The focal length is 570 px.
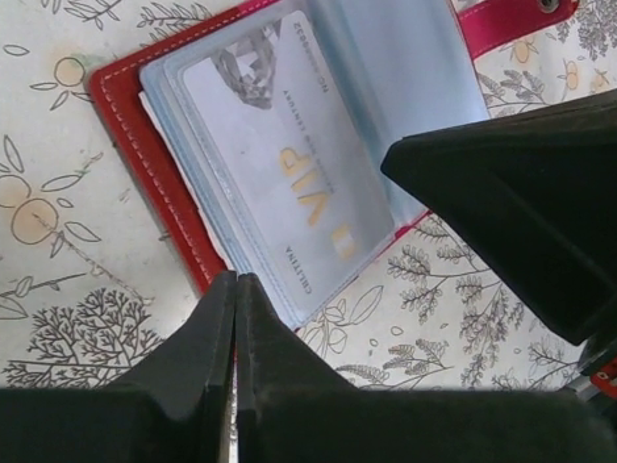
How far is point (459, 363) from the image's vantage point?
0.260 meters

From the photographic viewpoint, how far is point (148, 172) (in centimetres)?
15.8

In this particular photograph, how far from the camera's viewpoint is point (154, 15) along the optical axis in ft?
0.534

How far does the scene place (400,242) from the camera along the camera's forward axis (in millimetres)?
234

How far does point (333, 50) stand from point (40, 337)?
5.09 inches

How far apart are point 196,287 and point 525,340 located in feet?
0.613

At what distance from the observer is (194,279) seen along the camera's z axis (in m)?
0.171

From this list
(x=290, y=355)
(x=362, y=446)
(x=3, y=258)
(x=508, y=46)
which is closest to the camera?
(x=362, y=446)

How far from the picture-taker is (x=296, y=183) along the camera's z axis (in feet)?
0.601

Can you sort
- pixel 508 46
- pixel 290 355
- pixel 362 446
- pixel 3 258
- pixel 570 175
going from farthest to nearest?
pixel 508 46, pixel 570 175, pixel 3 258, pixel 290 355, pixel 362 446

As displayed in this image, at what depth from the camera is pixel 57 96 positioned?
14.6cm

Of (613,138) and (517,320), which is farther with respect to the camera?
(517,320)

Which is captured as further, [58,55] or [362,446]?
[58,55]

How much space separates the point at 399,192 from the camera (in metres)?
0.219

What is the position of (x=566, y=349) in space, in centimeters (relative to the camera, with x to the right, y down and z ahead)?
(13.5, 6.2, 31.6)

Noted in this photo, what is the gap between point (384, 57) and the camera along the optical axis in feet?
0.682

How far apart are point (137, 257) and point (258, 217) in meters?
0.038

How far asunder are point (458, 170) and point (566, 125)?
34 mm

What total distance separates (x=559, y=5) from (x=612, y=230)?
0.116 m

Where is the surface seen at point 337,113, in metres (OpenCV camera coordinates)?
(0.009, -0.040, 0.195)

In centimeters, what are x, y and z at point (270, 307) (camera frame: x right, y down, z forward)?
(-0.8, 1.6, 11.8)

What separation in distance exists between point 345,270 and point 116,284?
0.078m
